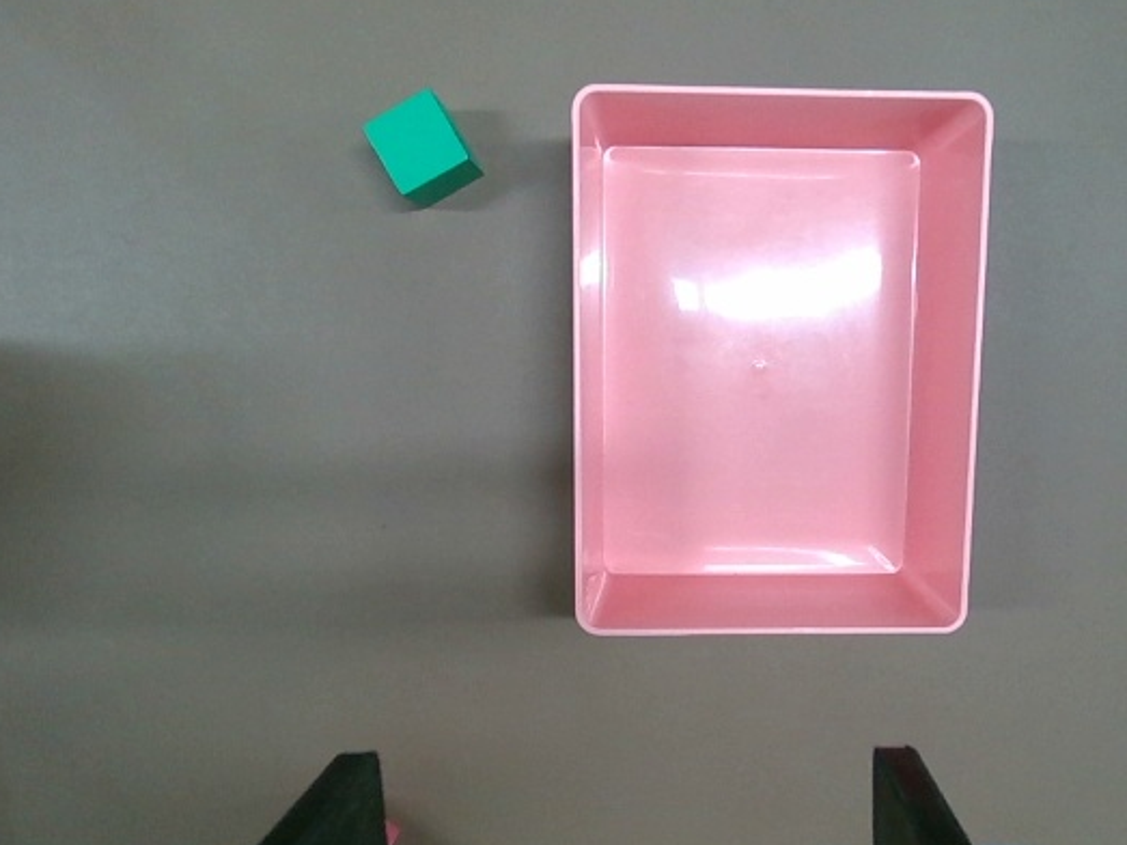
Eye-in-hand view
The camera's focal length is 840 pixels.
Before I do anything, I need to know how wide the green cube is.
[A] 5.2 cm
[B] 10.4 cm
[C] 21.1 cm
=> [A] 5.2 cm
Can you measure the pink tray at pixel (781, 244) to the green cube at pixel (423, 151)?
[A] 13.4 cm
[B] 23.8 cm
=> [B] 23.8 cm
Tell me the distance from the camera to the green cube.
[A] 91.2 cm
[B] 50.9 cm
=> [B] 50.9 cm
